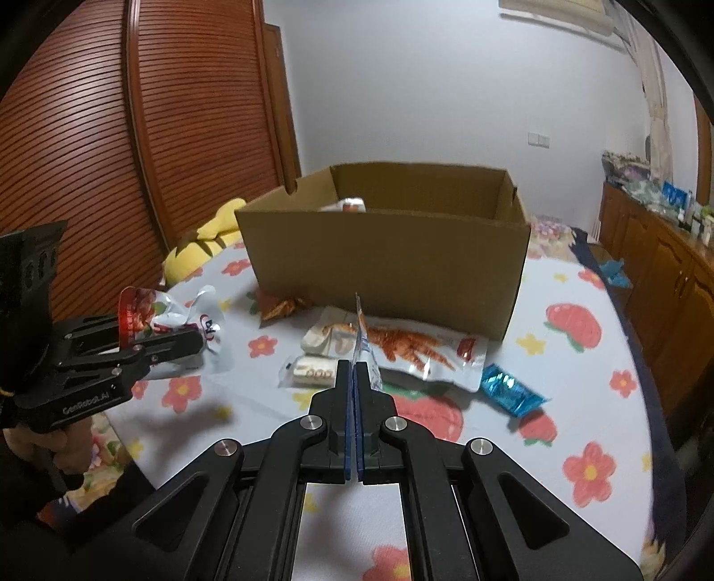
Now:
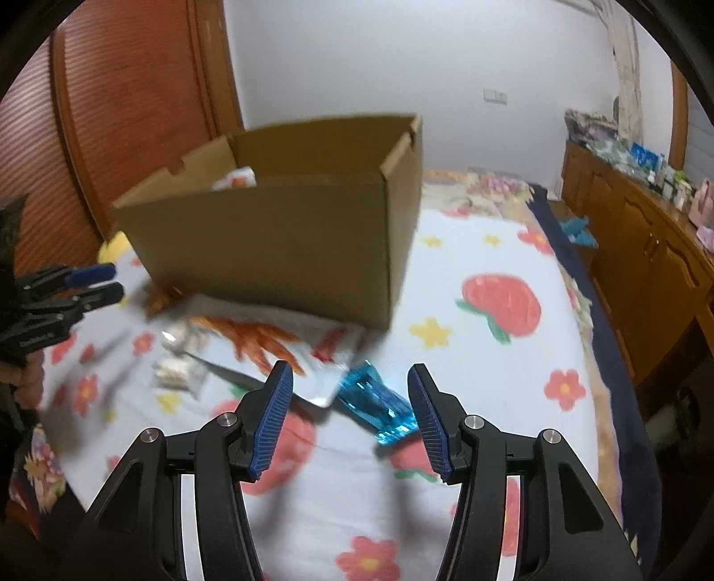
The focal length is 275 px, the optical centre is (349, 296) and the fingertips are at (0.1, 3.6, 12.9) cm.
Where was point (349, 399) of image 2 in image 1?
[488, 388]
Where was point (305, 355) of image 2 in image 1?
[452, 356]
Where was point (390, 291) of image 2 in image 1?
[511, 313]
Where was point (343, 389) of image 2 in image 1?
[483, 381]
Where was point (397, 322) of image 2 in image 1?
[507, 336]
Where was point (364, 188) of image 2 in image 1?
[506, 231]
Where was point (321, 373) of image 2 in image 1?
[467, 369]
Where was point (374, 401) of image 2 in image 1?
[509, 389]
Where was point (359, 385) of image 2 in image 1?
[497, 378]
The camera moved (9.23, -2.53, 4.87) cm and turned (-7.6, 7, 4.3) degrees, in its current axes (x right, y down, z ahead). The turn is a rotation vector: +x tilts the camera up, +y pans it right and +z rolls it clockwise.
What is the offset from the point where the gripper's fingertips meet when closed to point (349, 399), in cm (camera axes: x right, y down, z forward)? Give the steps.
Match in image 1: (488, 388)
Lens distortion: too large to triangulate
Estimated depth ≈ 16.2 cm
Right of the camera ≈ 0.0 cm
Down from the camera ≈ 6.4 cm
From the fingertips = (right, down, depth) - fingertips = (0.0, 6.4, 16.2) - (0.1, 3.6, 12.9) = (-0.1, 2.8, 3.3) cm
Would the fingertips close on that exact spot? no
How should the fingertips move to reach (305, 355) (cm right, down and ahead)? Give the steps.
Match in image 1: (452, 356)
Lens distortion: too large to triangulate
Estimated depth ≈ 18.3 cm
Right of the camera ≈ -3.0 cm
Down from the camera ≈ 4.1 cm
From the fingertips = (right, down, depth) - fingertips = (-3.0, 4.1, 18.3) - (0.1, 3.6, 12.9) = (-3.1, 0.5, 5.4) cm
Would the fingertips close on that exact spot? no
